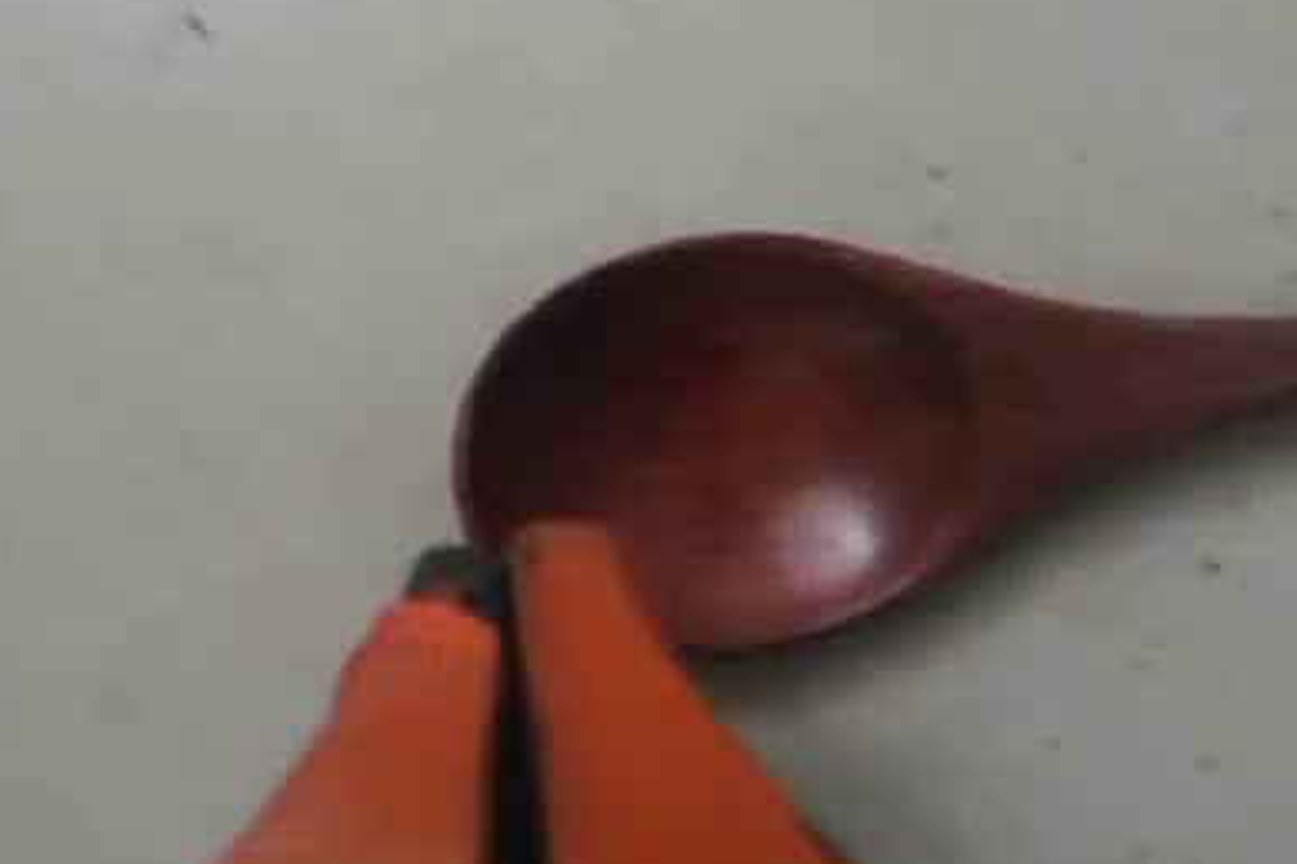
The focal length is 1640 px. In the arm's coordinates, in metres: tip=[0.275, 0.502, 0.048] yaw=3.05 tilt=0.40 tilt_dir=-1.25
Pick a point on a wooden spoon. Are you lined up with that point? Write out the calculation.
Wooden spoon: at (771, 421)
Going straight down, the gripper lands at: (584, 556)
Gap right in the picture ≈ 0.019 m
Gap up in the picture ≈ 0.016 m
Picture right, in the arm's axes = (cos(yaw), sin(yaw)) = (cos(3.05), sin(3.05)) = (-0.996, 0.091)
Picture up, in the arm's axes = (-sin(yaw), cos(yaw)) = (-0.091, -0.996)
Move = gap right · picture right + gap up · picture up = 0.019 · (-0.996, 0.091) + 0.016 · (-0.091, -0.996) = (-0.020, -0.014) m
Goal = tip + move = (0.275, 0.502) + (-0.020, -0.014) = (0.255, 0.488) m
Length of the move = √((-0.020)² + (-0.014)²) = 0.024 m
Lined up (within 0.02 m)? 0.024 ≥ 0.02, so no
